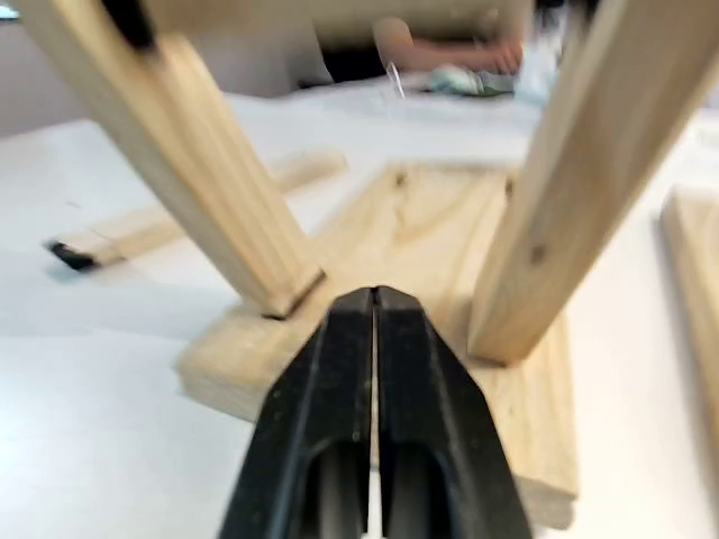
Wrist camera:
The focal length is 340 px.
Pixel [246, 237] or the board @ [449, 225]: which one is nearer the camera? Pixel [246, 237].
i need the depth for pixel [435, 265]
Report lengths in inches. 6.2 in.
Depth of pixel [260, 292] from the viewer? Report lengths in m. 0.131 m.
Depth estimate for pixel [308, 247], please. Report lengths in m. 0.146 m.
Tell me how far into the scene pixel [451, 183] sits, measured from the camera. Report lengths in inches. 9.7 in.
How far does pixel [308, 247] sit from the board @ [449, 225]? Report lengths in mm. 88 mm.
